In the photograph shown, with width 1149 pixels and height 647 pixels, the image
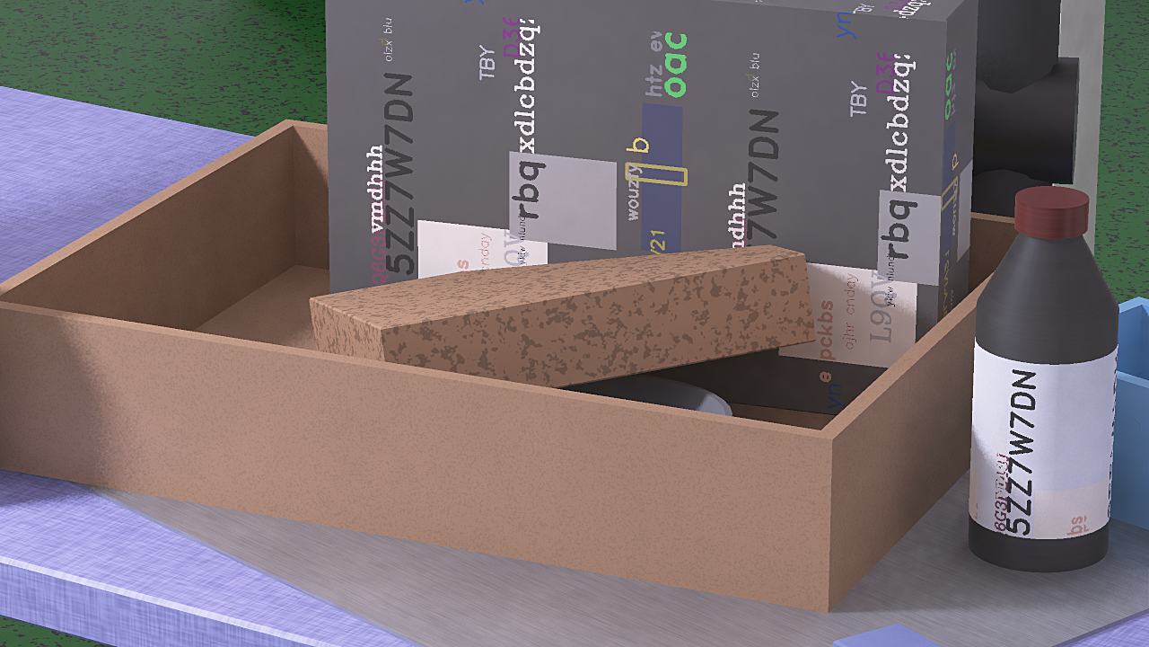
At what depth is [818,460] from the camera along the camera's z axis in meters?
1.762

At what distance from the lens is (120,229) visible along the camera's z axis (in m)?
2.010

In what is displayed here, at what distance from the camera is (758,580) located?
70.47 inches

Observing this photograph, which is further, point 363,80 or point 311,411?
point 363,80

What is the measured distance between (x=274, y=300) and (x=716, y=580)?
407 millimetres

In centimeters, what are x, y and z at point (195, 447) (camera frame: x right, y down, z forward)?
(-16.2, 5.3, 188.3)

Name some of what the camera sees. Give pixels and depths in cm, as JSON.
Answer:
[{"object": "box", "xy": [577, 315], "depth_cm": 189.9}]

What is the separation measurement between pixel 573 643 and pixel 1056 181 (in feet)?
1.446

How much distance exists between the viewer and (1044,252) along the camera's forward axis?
5.876ft

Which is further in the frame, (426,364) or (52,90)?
(52,90)

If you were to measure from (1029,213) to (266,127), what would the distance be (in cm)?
288.2

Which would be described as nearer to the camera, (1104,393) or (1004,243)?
(1104,393)

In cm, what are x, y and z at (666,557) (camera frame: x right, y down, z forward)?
(3.8, 9.6, 180.4)

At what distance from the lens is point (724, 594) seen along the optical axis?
1799mm

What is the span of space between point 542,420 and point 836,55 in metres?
0.236

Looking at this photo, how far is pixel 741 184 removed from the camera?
1.963 meters

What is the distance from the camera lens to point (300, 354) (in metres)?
1.848

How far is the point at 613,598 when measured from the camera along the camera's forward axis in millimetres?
1795
